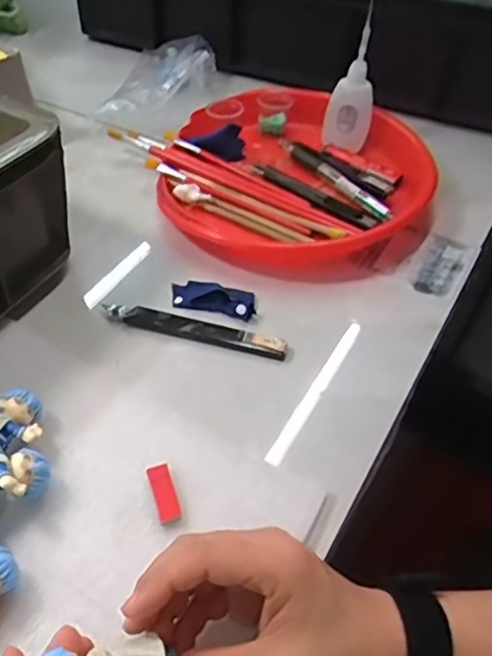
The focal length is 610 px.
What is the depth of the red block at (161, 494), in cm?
35.8
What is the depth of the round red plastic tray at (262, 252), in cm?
56.1
